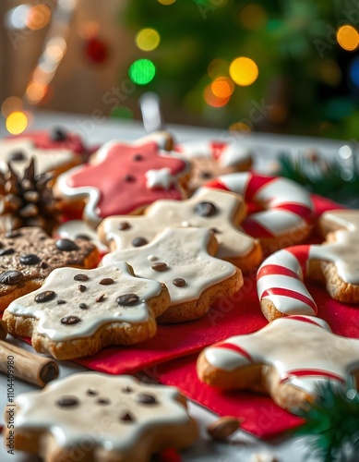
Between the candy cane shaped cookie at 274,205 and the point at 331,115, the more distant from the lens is the point at 331,115.
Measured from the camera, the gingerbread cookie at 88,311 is 0.497m away.
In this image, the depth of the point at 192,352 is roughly 0.499m.
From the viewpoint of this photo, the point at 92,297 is 0.507m away.
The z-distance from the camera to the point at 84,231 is 0.611m.
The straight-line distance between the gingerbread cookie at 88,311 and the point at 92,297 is 0.011m.
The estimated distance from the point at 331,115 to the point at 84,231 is 0.364m.
